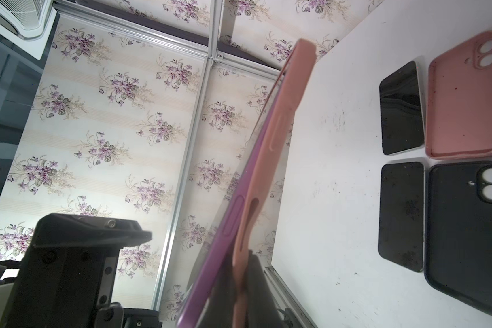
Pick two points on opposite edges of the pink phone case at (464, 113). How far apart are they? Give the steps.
Physical span ≈ 15.7 cm
Opposite edges: (462, 43), (466, 157)
Apparent span = √((466 − 462)² + (157 − 43)²) = 114 px
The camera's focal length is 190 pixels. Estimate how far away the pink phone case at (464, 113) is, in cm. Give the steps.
Distance = focal length × physical span ÷ apparent span = 190 × 15.7 ÷ 114 = 26.2 cm
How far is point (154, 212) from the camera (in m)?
0.72
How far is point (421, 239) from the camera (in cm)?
27.1
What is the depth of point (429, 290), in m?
0.26
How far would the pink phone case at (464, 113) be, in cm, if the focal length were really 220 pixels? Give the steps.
Distance = focal length × physical span ÷ apparent span = 220 × 15.7 ÷ 114 = 30.3 cm
